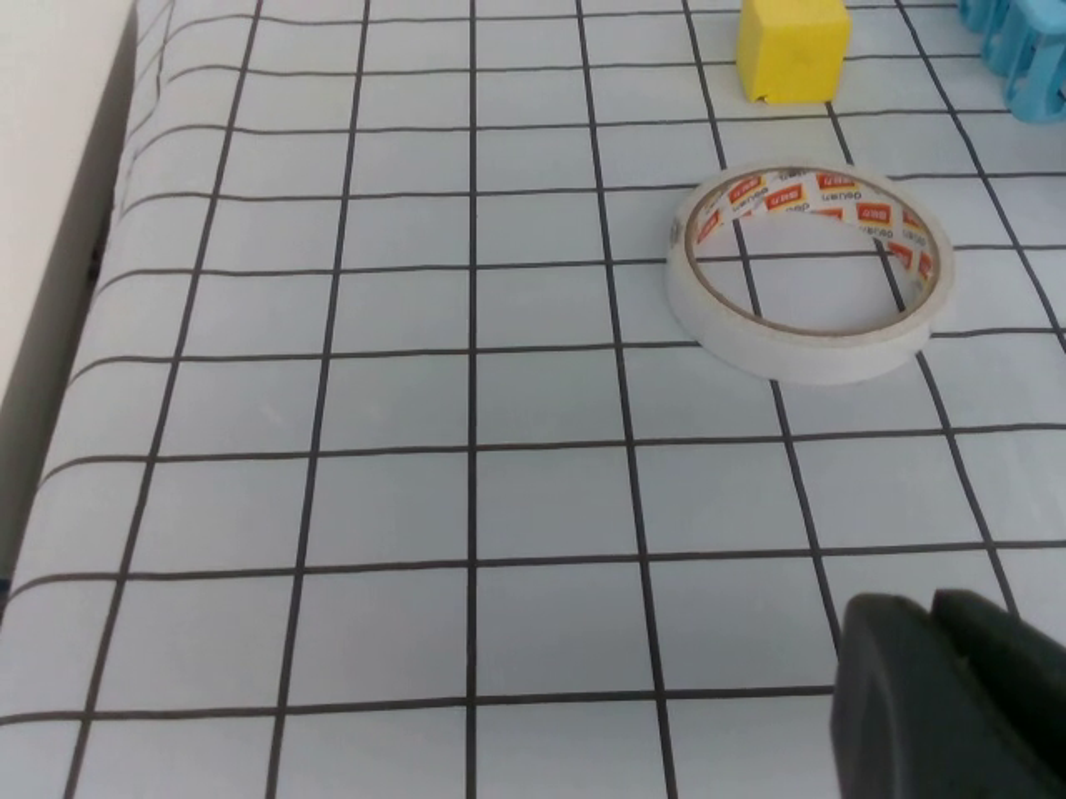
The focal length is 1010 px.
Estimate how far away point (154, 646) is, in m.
0.28
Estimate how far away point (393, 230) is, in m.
0.39
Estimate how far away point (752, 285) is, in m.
0.37
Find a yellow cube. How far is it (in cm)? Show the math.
Location: (793, 40)
Edge pixels: (738, 51), (845, 51)
Size in the image = 845 - 738 = 107 px
Actual size ~ 4.6 cm
Depth = focal length * actual size / size in the image = 1010 * 4.6 / 107 = 43.4 cm
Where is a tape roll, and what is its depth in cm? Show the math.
Location: (763, 348)
Edge pixels: (669, 259), (951, 287)
Size in the image = sqrt((951 - 669)**2 + (287 - 259)**2) = 283 px
Actual size ~ 9.4 cm
Depth = focal length * actual size / size in the image = 1010 * 9.4 / 283 = 33.5 cm
